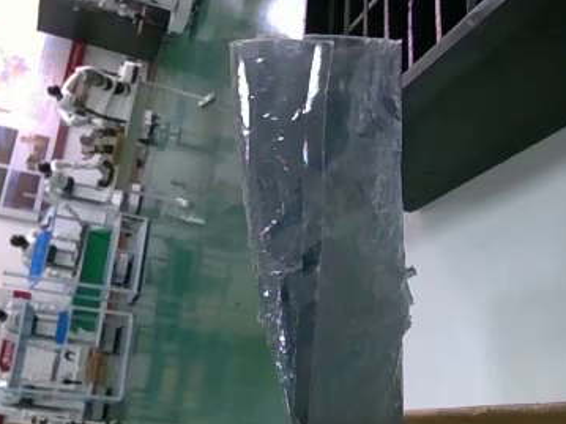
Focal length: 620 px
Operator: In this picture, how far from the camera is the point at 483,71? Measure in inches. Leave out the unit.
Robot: 16.2
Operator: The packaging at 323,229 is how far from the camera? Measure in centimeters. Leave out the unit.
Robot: 17.5
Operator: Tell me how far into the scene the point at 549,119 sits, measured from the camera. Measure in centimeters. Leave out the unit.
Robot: 46.6
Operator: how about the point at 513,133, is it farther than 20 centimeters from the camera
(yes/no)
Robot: Yes
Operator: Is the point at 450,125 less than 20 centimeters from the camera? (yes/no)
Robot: No
